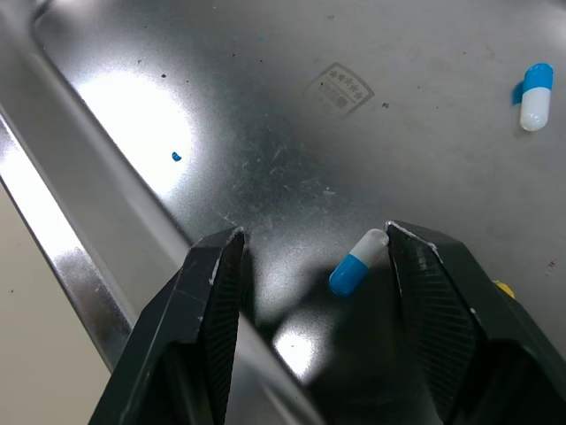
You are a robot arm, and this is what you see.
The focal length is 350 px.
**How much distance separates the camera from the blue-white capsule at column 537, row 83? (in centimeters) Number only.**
10.8

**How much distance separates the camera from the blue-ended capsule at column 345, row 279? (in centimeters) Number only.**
9.7

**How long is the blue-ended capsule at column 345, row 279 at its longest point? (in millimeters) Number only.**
23

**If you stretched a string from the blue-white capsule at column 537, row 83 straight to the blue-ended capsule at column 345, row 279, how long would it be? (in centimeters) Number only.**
8.8

